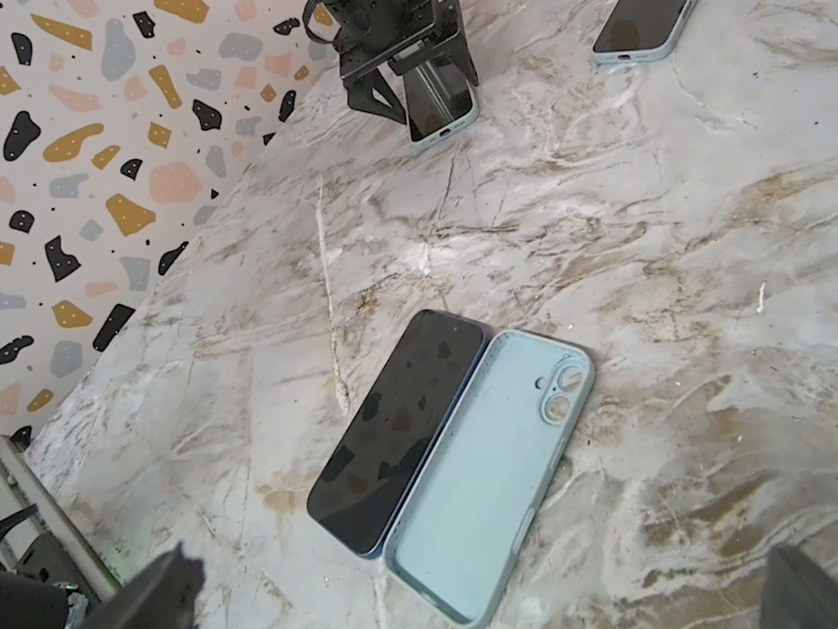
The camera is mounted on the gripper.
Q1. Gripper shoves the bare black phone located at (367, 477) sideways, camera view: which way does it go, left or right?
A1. left

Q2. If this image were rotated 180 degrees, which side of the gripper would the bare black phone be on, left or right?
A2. right

